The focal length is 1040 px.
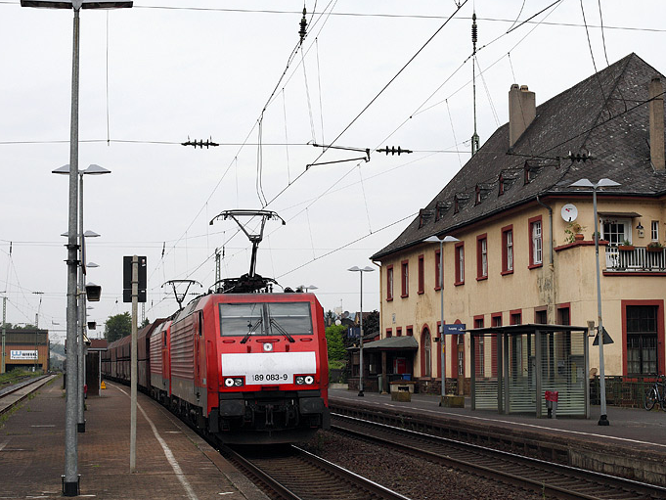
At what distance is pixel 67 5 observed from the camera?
42.6ft

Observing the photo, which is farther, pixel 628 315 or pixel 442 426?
pixel 628 315

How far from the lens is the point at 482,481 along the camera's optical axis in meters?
15.2

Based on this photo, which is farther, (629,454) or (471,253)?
(471,253)

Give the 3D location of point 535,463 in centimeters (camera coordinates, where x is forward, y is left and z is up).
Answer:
(1661, -324, -341)

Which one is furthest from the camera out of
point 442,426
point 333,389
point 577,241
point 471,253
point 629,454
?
point 333,389

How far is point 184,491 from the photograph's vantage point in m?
12.7

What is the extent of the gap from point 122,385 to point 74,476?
53.6 meters

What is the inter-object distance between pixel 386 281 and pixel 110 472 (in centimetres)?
4217

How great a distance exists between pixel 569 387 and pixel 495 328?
244cm

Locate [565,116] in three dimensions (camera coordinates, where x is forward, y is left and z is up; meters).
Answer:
(42.69, -9.59, 5.48)

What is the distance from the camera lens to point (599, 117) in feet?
126

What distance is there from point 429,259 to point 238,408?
102 ft

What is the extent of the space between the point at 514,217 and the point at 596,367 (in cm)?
769

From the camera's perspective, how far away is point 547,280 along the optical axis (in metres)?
35.9

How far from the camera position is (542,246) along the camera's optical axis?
3618cm

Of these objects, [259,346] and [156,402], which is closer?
[259,346]

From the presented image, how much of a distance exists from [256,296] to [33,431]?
25.2 ft

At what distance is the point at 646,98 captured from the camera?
3886 cm

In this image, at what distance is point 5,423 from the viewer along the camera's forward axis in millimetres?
27041

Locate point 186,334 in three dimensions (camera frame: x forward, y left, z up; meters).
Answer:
(22.36, 3.12, -1.79)

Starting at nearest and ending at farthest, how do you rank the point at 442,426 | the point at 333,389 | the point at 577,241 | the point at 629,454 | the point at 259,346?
the point at 629,454
the point at 259,346
the point at 442,426
the point at 577,241
the point at 333,389

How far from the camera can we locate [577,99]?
142 ft
